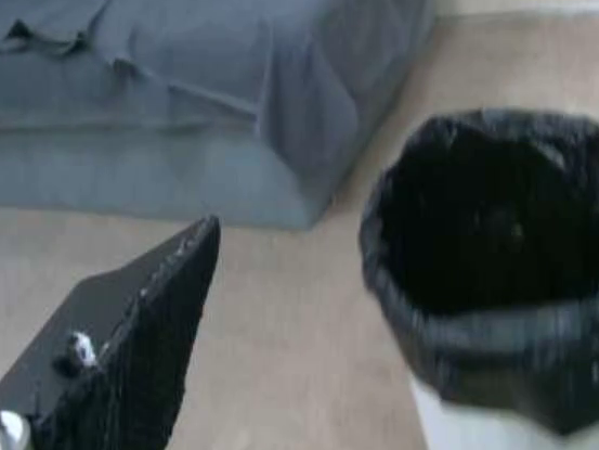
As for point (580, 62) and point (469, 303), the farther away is point (580, 62).
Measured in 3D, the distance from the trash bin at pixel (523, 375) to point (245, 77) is 60.6 cm.
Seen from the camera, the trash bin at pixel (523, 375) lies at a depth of 32.3 cm.
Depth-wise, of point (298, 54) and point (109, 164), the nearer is point (298, 54).
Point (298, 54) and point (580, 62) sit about 64.4 cm from each other.
